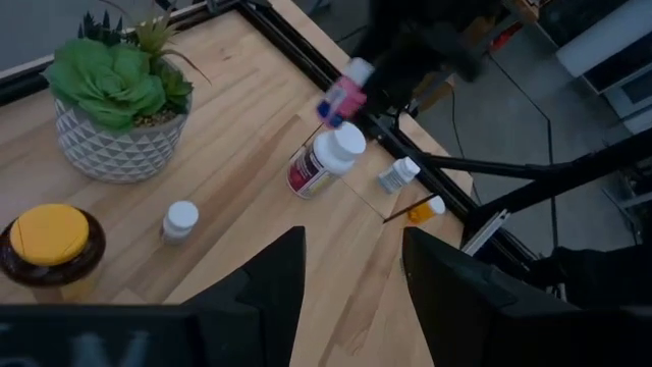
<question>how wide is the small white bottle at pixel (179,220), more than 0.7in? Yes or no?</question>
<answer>yes</answer>
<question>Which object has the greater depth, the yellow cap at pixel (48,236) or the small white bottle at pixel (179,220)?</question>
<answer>small white bottle</answer>
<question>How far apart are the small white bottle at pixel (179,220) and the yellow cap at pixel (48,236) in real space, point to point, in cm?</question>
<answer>13.5</answer>
